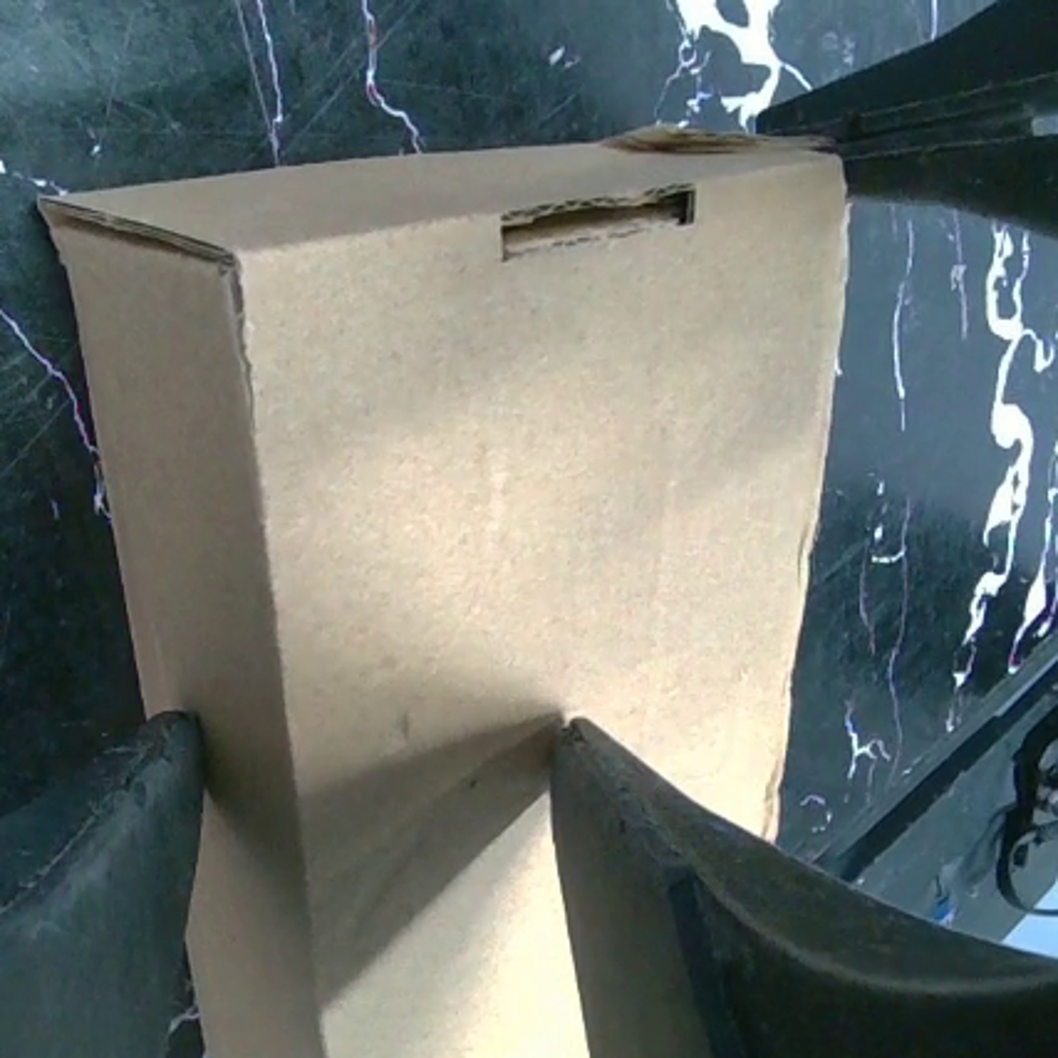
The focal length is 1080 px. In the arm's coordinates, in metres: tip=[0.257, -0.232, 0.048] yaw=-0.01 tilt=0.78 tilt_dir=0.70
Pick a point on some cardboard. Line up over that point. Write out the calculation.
Cardboard: pixel (464, 360)
Spot straight below the gripper: (372, 732)
Gap right in the image ≈ -0.004 m
Gap up in the image ≈ 0.055 m
Image right, in the arm's axes = (cos(yaw), sin(yaw)) = (cos(-0.01), sin(-0.01)) = (1.000, -0.010)
Image up, in the arm's axes = (-sin(yaw), cos(yaw)) = (0.010, 1.000)
Move = gap right × image right + gap up × image up = -0.004 × (1.000, -0.010) + 0.055 × (0.010, 1.000) = (-0.003, 0.055) m
New position = tip + move = (0.257, -0.232) + (-0.003, 0.055) = (0.254, -0.177) m
Distance to move = √((-0.003)² + 0.055²) = 0.055 m
Already lined up (within 0.02 m)? 0.055 ≥ 0.02, so no
